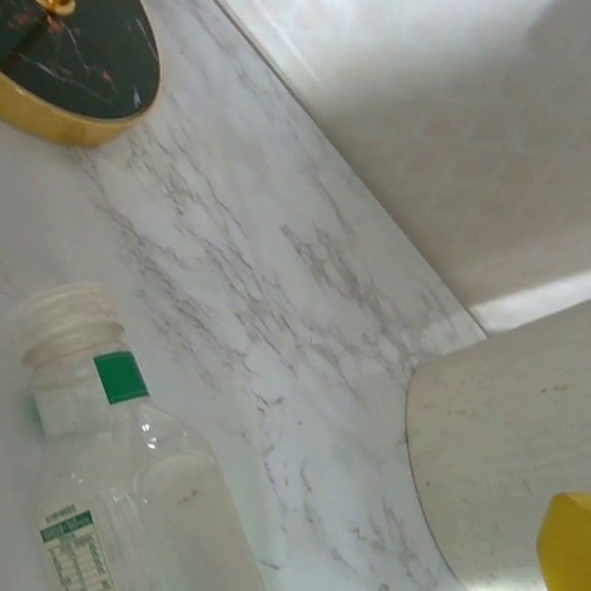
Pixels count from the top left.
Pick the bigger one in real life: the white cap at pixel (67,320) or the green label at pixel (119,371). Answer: The white cap
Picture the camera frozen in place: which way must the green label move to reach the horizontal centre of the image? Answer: Right
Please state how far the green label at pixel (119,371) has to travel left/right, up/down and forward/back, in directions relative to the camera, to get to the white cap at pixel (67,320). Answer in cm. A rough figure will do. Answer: 2 centimeters left, then 2 centimeters up, then 0 centimeters back
